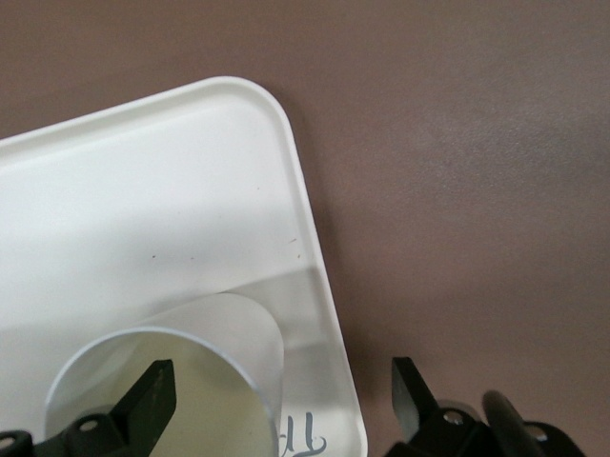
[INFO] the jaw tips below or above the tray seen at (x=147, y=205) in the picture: below
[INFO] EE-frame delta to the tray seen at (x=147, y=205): 3 inches to the left / 3 inches up / 2 inches forward
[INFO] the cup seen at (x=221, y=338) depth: 5 inches
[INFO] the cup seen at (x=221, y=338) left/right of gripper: left
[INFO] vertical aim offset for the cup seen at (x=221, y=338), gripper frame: 1 inch up
